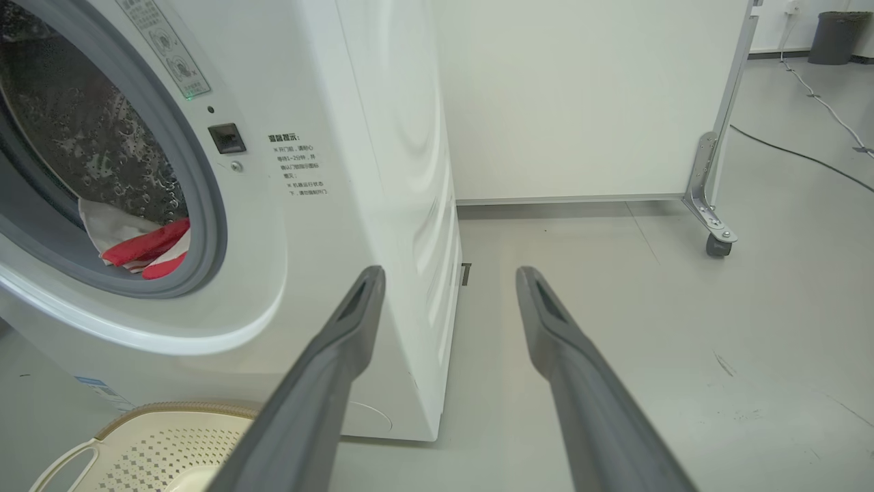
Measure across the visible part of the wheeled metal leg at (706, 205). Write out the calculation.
Actual size ~ 25.6 cm
Edge pixels: (696, 149), (716, 256)
Apparent size = sqrt((716 - 696)**2 + (256 - 149)**2) = 109 px
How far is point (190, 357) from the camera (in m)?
0.417
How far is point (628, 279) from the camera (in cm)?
74.1
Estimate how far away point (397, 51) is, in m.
0.356
